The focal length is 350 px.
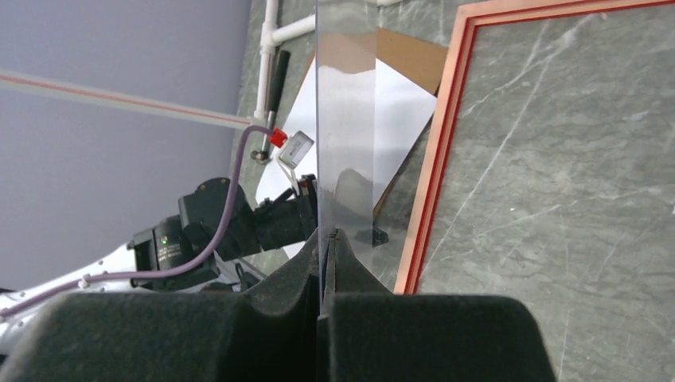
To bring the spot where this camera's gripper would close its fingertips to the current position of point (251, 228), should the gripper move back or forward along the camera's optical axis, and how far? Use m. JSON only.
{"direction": "forward", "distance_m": 0.251}

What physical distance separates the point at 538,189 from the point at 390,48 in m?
0.293

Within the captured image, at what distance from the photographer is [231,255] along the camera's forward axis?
1.339ft

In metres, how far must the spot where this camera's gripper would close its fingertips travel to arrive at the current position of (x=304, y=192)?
0.274

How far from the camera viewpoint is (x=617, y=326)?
0.304 metres

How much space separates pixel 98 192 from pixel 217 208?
55.7 cm

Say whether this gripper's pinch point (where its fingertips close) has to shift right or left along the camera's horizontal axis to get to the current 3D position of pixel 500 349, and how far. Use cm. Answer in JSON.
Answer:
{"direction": "right", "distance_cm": 1.9}

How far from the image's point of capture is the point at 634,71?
0.304 meters

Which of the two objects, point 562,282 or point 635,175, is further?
point 562,282

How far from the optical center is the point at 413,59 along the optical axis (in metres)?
0.479

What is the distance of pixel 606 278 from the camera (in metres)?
0.311

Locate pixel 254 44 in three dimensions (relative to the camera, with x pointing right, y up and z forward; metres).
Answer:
(-0.218, 0.353, 0.840)

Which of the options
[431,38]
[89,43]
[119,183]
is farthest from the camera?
[119,183]

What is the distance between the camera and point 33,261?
2.263 ft

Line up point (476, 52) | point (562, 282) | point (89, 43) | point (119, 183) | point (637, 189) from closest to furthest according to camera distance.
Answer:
point (637, 189) < point (562, 282) < point (476, 52) < point (89, 43) < point (119, 183)

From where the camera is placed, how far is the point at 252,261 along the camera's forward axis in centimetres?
79.0

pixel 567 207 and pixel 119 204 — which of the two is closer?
pixel 567 207

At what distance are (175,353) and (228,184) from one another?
35.4cm

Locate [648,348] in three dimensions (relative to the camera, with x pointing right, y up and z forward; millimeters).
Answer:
(257, -134, 289)

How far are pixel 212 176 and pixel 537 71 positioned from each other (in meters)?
0.774

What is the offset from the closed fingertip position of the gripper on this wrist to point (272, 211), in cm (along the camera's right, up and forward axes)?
(-8.1, -0.8, 27.3)

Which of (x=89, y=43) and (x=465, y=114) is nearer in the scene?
(x=465, y=114)

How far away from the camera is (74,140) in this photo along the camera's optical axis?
0.699m

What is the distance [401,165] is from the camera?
0.489m

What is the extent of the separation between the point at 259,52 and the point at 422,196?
22.78 inches

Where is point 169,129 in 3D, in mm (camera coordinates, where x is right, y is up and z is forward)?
(-411, 142, 813)

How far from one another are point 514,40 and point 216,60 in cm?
71.3
